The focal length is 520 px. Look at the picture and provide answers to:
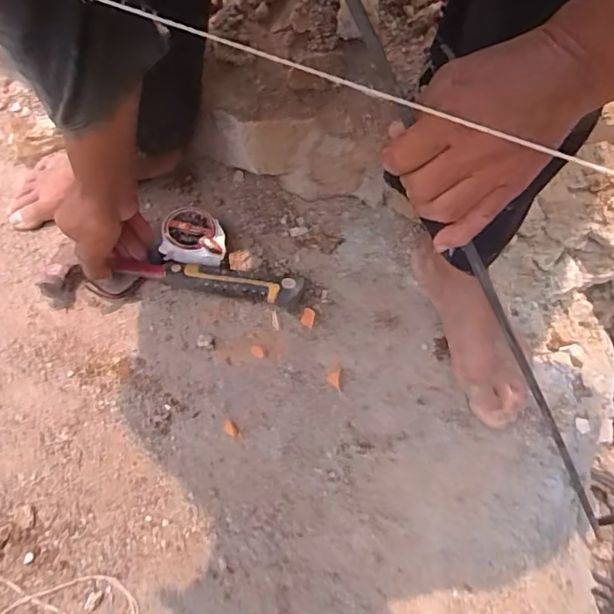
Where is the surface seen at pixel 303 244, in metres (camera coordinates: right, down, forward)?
(-0.006, -0.078, 0.641)

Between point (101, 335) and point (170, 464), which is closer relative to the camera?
point (170, 464)

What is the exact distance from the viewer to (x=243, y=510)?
0.478 metres

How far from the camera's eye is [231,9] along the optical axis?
1.824 feet

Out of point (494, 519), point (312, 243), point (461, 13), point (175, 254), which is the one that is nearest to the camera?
point (461, 13)

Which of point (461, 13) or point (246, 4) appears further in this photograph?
point (246, 4)

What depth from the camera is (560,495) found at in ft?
1.782

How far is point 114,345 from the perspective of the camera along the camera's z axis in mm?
536

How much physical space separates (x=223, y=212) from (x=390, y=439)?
1.081ft

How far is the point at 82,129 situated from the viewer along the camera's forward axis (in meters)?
0.383

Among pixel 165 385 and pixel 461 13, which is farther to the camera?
pixel 165 385

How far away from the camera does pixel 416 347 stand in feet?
1.945

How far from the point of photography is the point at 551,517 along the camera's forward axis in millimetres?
526

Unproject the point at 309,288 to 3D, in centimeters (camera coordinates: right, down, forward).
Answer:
(0.1, -2.3, 60.4)

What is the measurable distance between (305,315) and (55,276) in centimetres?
27.0

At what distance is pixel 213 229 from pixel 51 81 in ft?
0.887

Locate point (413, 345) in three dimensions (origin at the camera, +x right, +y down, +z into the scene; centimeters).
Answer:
(11.5, 4.1, 59.2)

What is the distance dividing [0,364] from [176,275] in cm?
19.4

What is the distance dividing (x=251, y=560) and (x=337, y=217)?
0.391 m

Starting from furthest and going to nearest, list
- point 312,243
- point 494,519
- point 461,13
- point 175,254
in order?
point 312,243, point 175,254, point 494,519, point 461,13

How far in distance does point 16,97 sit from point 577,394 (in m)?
0.812

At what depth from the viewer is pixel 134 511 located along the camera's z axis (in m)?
0.458

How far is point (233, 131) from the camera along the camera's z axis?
0.593m
